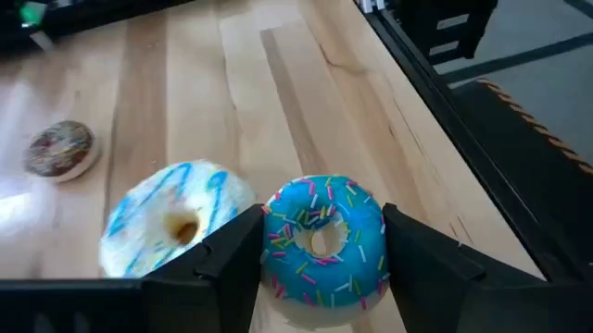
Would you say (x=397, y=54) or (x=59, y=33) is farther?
(x=59, y=33)

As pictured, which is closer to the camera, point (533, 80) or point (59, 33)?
point (59, 33)

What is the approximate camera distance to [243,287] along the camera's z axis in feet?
0.250

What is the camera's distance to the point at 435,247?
0.073 meters

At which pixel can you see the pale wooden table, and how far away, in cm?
[277, 102], 23.8 cm

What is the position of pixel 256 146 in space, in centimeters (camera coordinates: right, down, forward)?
(-3.1, -1.6, 21.5)

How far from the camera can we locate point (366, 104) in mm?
225

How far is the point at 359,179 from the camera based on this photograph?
18.9 centimetres

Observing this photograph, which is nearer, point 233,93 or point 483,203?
point 483,203

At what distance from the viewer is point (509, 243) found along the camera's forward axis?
15.6 centimetres

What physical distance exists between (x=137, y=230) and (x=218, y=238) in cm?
9.9

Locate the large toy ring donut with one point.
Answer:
(323, 238)

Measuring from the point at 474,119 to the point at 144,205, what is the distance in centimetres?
21.5

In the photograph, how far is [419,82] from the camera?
0.229 m

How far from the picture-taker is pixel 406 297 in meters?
0.083

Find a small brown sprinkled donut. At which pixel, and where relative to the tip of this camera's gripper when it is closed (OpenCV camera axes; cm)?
(61, 151), offset (-18.8, -3.3, 11.3)

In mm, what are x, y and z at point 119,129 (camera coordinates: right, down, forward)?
(-147, -33, 244)

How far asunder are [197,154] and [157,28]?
200 mm

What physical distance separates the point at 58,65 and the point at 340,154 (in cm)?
31.7

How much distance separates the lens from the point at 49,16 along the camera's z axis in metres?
0.316
